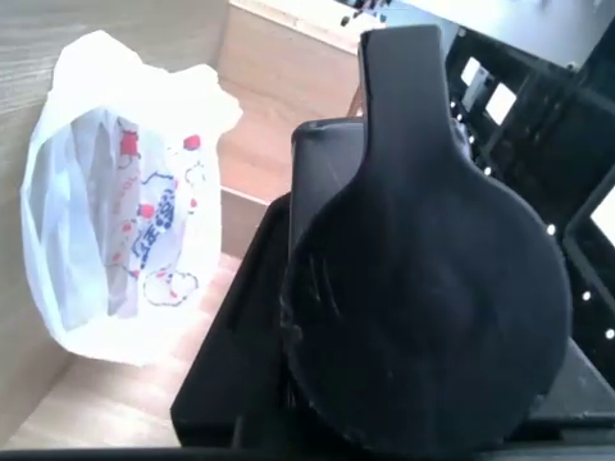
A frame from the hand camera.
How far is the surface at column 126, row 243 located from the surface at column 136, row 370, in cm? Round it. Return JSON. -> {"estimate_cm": 22}
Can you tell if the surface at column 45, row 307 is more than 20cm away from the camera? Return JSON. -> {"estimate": true}
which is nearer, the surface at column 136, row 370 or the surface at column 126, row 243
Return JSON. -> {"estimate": "surface at column 126, row 243"}
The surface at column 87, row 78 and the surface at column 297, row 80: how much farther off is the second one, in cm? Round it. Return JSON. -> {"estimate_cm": 40}
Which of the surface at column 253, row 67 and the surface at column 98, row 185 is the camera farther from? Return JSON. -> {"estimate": "surface at column 253, row 67"}
